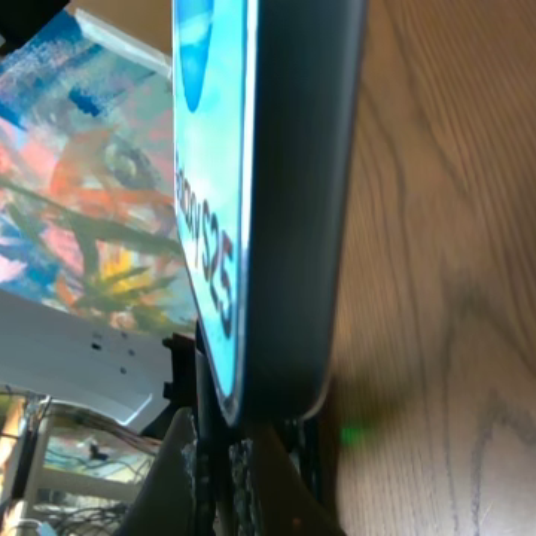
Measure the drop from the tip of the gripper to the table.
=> 10.8 in
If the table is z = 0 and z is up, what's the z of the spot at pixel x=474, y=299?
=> 0.0 in
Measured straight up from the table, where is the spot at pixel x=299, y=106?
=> 12.1 in
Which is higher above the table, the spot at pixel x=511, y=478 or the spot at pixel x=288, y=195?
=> the spot at pixel x=288, y=195
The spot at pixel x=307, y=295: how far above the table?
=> 11.8 in
